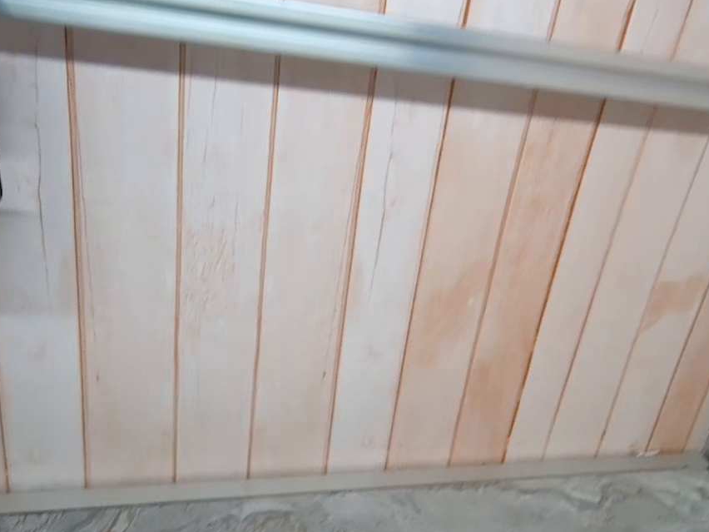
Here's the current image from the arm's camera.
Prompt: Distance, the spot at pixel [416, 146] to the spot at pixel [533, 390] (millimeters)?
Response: around 271 mm

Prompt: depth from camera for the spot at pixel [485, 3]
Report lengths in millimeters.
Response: around 409 mm

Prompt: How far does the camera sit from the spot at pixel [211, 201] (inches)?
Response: around 16.7 in

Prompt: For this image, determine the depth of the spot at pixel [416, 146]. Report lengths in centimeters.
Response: around 44.2 cm

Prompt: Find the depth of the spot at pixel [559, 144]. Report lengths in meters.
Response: around 0.467 m

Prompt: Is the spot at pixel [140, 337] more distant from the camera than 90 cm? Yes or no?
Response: no

